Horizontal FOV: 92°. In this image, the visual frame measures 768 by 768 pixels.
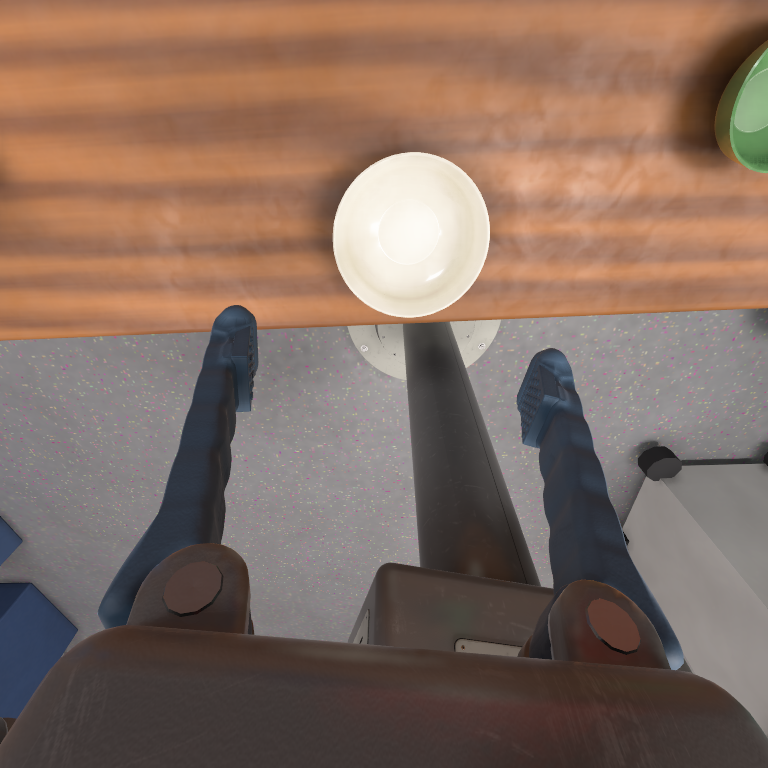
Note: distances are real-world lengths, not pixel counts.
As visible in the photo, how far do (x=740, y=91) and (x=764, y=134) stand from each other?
84 millimetres

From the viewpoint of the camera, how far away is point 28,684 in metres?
2.244

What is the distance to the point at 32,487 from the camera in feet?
6.018

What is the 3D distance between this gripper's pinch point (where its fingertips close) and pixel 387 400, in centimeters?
135.2

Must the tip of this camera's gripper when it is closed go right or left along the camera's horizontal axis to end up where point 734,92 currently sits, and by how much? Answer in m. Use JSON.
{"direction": "right", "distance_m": 0.285}

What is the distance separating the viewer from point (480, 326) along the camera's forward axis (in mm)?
1296

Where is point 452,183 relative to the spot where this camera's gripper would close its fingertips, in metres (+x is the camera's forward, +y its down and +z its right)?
(0.179, -0.179, 0.061)

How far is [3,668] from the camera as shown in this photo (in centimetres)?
210.9

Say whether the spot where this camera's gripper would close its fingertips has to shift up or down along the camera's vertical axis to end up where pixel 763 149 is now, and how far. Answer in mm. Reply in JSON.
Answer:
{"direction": "up", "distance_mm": 208}

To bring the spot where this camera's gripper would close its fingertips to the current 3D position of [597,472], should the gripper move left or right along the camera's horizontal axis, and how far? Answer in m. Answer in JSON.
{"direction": "right", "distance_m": 0.058}

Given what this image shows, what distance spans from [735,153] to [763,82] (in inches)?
2.98

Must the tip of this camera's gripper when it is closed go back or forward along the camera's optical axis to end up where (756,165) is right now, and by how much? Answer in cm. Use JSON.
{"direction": "forward", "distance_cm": 15.9}

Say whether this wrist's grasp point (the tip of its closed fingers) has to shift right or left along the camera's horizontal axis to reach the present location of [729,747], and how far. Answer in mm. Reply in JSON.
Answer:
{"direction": "right", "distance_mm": 40}

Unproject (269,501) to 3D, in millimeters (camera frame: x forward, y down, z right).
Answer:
(1866, 591, -576)

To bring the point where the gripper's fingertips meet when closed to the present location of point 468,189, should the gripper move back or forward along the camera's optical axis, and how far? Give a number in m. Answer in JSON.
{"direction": "forward", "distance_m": 0.164}

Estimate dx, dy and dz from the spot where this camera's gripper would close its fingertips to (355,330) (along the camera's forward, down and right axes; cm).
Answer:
(113.5, -17.6, -10.5)

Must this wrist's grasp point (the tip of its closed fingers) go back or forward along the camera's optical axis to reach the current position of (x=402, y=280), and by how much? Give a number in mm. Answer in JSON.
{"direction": "forward", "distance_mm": 245}

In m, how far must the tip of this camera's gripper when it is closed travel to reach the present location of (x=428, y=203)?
0.274

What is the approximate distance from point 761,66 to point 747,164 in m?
0.084

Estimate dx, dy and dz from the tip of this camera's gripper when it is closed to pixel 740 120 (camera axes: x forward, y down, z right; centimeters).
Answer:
(16.9, -23.2, 32.7)
